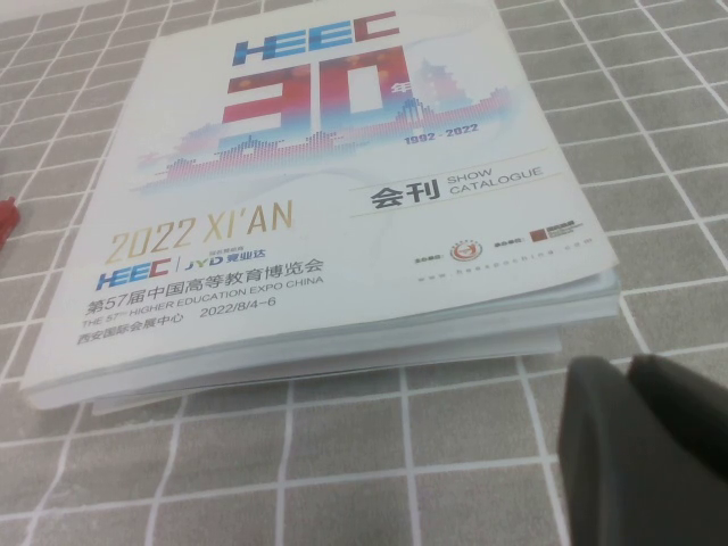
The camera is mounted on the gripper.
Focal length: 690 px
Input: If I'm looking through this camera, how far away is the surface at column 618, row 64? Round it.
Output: Approximately 41 centimetres
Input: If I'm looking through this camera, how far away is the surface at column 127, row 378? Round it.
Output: Approximately 24 centimetres
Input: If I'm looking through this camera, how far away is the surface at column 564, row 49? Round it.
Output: Approximately 43 centimetres
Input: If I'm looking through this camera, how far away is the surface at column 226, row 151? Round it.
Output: Approximately 31 centimetres
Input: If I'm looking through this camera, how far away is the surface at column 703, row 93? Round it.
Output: Approximately 37 centimetres
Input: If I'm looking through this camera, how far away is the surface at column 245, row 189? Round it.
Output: Approximately 29 centimetres
